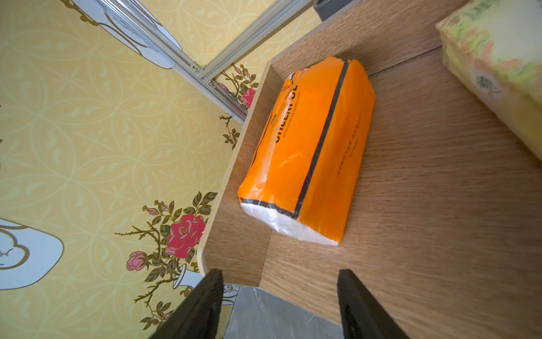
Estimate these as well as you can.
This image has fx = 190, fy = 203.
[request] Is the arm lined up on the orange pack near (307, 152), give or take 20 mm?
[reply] No.
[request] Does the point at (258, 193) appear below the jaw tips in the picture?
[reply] No.
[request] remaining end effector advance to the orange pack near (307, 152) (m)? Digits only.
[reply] 0.073
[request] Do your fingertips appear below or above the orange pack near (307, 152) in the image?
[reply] Below.
